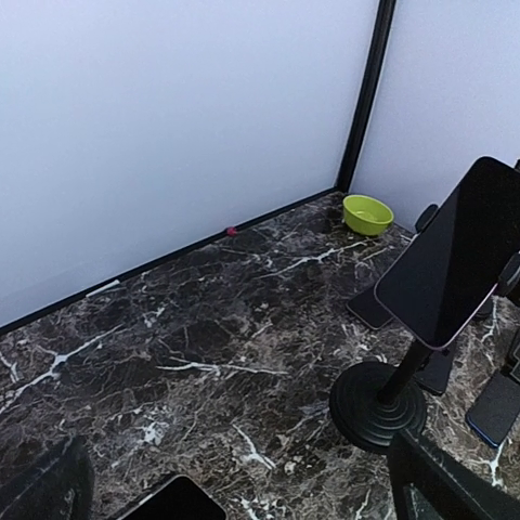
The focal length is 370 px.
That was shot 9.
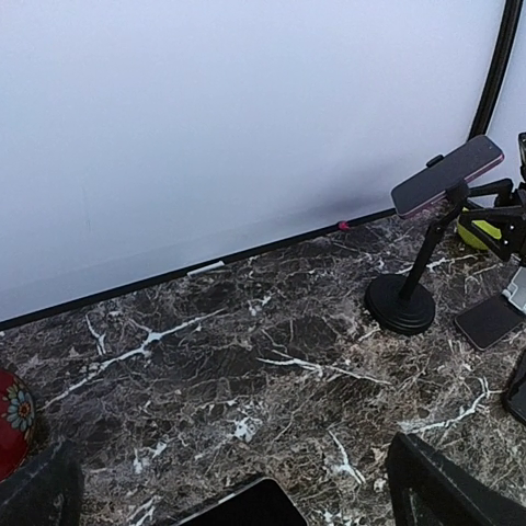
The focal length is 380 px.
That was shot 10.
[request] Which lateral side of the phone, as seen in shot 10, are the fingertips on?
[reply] left
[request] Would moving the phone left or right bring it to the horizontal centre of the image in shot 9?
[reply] left
